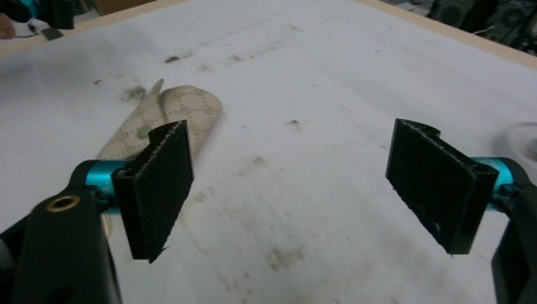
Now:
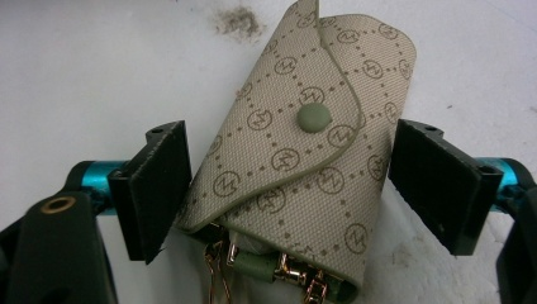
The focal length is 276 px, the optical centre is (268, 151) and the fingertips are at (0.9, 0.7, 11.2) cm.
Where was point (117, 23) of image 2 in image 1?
[58, 101]
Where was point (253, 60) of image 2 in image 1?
[131, 113]
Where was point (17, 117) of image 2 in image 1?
out of view
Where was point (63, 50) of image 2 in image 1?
[21, 119]
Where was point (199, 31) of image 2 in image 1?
[110, 101]
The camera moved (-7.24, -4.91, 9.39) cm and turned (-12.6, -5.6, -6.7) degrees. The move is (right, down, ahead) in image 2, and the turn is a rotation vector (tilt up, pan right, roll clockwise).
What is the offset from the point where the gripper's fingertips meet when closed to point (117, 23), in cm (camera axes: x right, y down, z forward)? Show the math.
Match in image 1: (58, 101)
Lens distortion: small, but the parallax is too slight for a reliable depth
Estimated depth ~ 16.0 cm
Right of the camera = (x - centre x) * depth / focal length = (117 - 268) * 16.0 / 276 = -8.8 cm
Down from the camera = (y - centre y) * depth / focal length = (23 - 151) * 16.0 / 276 = -7.4 cm
From the fingertips = (right, down, depth) - fingertips = (-8.8, -7.4, 16.0) - (0.9, 0.7, 11.2) = (-9.7, -8.1, 4.8) cm
Would the fingertips close on that exact spot? no
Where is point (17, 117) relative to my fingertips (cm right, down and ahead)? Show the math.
Match in image 1: out of view, so can't triangulate
Estimated depth ~ 13.0 cm
Right of the camera = (x - centre x) * depth / focal length = (17 - 268) * 13.0 / 276 = -11.8 cm
Down from the camera = (y - centre y) * depth / focal length = (117 - 151) * 13.0 / 276 = -1.6 cm
From the fingertips = (right, down, depth) - fingertips = (-11.8, -1.6, 13.0) - (0.9, 0.7, 11.2) = (-12.7, -2.3, 1.8) cm
Would the fingertips close on that exact spot? no
